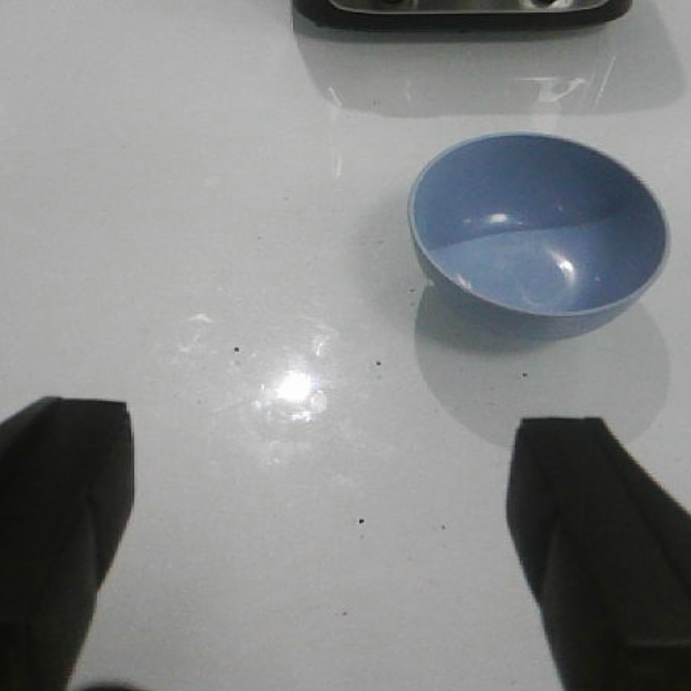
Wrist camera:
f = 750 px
the blue bowl at (539, 235) measured width: 13.2 cm
camera depth of the blue bowl at (539, 235): 46.1 cm
